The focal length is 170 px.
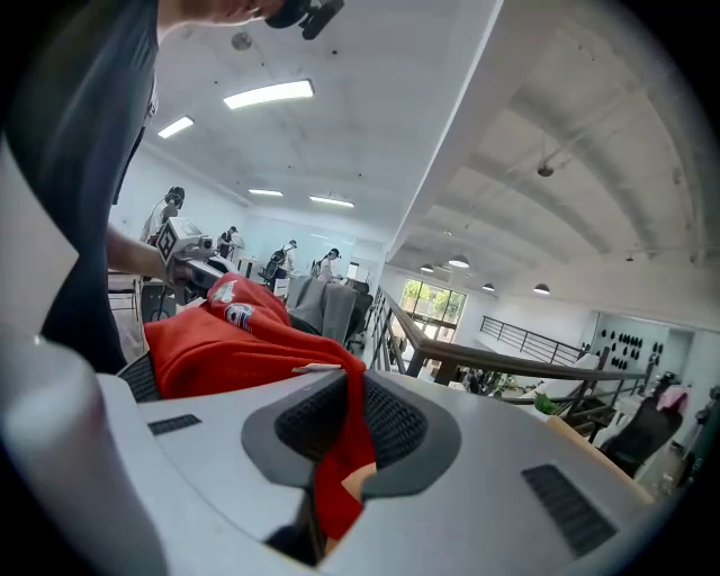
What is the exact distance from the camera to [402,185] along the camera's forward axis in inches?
155.23

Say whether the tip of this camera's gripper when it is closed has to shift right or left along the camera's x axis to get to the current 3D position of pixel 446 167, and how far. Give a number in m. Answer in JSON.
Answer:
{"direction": "right", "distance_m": 0.673}

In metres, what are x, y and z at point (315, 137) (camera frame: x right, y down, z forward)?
(-0.918, -3.153, 2.918)

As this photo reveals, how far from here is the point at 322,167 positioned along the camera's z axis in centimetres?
395.9

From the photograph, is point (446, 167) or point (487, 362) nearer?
point (487, 362)

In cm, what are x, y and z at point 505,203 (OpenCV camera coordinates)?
(327.2, -184.3, 289.6)

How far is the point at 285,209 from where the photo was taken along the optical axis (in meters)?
5.397

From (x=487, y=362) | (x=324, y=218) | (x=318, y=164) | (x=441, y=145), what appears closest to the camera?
(x=487, y=362)

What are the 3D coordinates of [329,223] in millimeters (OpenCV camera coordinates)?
(-975, -2055, 5398)

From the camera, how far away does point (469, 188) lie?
9.839ft

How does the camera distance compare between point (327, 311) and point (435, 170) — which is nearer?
point (327, 311)

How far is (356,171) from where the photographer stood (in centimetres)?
389.5

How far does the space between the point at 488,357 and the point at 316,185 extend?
5835 mm

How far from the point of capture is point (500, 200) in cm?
292.0

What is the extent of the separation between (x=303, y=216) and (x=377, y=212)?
2.490 meters

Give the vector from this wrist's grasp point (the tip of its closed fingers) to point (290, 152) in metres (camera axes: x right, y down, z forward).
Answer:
(-1.686, -3.382, 3.364)

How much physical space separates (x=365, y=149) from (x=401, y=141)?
2.683 feet

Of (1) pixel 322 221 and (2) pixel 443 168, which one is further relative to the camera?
(1) pixel 322 221

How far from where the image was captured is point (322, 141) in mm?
3007

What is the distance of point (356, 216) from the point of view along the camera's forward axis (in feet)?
17.659

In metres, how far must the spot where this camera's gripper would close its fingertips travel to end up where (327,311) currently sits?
0.808

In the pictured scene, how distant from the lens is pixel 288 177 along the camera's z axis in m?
4.636

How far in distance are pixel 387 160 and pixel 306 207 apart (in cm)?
322.7

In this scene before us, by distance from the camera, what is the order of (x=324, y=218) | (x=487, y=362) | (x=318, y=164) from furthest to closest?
(x=324, y=218), (x=318, y=164), (x=487, y=362)

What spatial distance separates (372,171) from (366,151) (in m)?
0.662

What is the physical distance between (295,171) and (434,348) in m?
5.586

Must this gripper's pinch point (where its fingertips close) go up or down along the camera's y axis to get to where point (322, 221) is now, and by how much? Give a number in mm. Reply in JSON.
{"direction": "up", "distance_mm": 2194}
